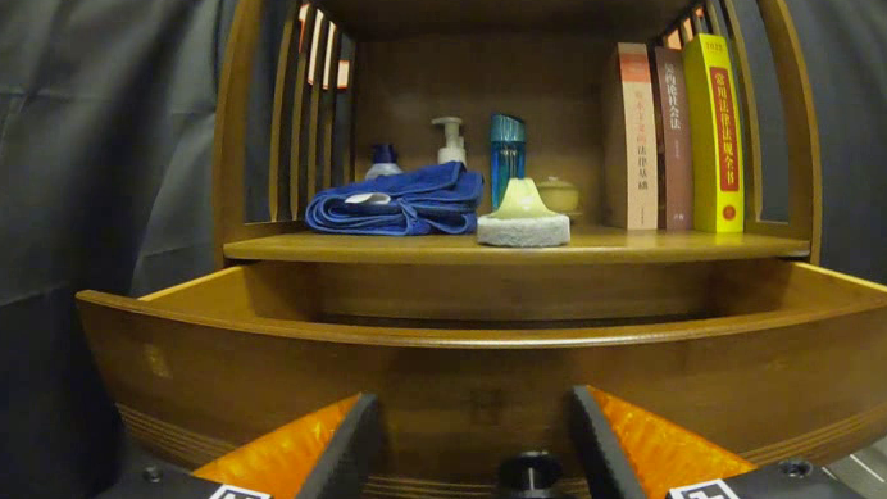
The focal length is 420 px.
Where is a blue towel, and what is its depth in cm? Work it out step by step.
Location: (435, 193)
Endpoints: (310, 202), (478, 197)
Span in pixels = sqrt((478 - 310)^2 + (202 - 197)^2) = 168 px
Real span: about 19.0 cm
Depth = focal length * real span / span in pixels = 420 * 19.0 / 168 = 47.5 cm
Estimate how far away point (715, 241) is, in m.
0.36
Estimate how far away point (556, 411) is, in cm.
15.7
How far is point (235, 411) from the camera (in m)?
0.17
